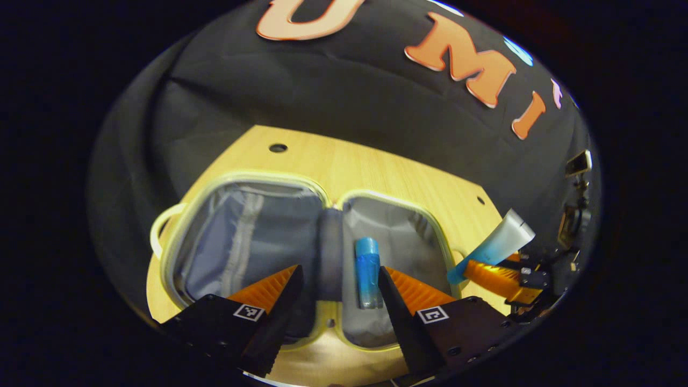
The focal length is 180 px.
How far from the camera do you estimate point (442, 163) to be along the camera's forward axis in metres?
0.62

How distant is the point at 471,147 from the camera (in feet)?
1.70

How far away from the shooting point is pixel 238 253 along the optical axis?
21.9 centimetres

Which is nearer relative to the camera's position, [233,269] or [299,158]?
[233,269]

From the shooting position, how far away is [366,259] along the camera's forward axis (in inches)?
10.32

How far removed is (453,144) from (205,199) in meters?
0.76

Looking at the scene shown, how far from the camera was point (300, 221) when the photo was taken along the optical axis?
0.28m

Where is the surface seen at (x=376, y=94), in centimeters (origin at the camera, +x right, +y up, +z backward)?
(9.4, 33.3, -39.9)

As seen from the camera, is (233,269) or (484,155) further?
(484,155)

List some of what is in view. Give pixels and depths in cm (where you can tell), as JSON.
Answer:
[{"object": "tube", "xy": [497, 242]}, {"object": "mesh zip pocket", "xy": [236, 237]}, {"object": "wooden table", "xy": [333, 161], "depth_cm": 49.0}, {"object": "blue bottle", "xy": [368, 272], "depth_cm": 24.8}]

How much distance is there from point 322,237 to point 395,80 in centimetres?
47.9

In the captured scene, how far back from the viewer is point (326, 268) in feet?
0.66

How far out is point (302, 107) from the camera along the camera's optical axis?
0.44 meters

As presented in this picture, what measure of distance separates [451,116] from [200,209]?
0.72 meters

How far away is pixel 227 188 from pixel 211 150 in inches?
18.90

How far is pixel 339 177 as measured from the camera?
0.45 meters

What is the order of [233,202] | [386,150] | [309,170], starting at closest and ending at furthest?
[233,202] → [309,170] → [386,150]

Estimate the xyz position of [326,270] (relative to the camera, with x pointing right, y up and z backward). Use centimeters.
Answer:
(-2.1, -10.3, -19.9)
